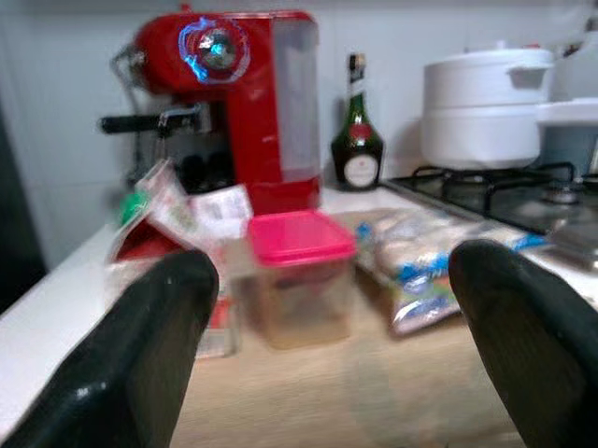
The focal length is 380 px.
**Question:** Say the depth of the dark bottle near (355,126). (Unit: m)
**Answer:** 0.661 meters.

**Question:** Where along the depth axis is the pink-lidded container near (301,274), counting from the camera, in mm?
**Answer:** 218 millimeters.

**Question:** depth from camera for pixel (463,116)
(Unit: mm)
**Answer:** 570 millimeters.

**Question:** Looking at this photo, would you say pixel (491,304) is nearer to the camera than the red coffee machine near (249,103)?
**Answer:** Yes.

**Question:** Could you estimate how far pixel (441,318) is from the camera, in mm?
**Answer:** 247 millimeters.

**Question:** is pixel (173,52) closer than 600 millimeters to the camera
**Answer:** Yes.

